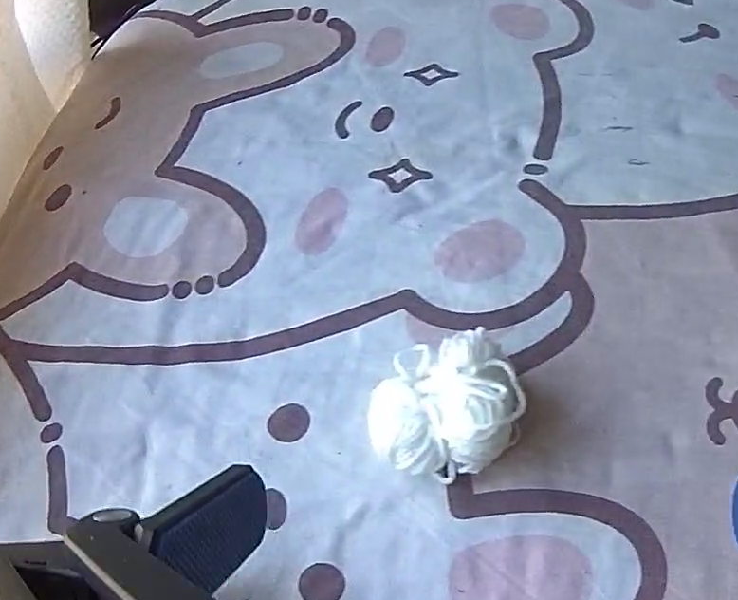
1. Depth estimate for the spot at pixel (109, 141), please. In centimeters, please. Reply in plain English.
The spot at pixel (109, 141) sits about 49.7 cm away.
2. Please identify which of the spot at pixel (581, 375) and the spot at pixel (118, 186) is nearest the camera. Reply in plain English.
Closer: the spot at pixel (581, 375)
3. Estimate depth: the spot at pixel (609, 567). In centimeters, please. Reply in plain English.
I'd estimate 28.0 cm.
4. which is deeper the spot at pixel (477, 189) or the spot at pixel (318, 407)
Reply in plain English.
The spot at pixel (477, 189).
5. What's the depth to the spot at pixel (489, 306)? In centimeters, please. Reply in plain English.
About 36.4 cm.
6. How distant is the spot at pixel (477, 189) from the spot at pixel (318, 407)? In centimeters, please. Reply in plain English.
Around 16.2 cm, point to point.
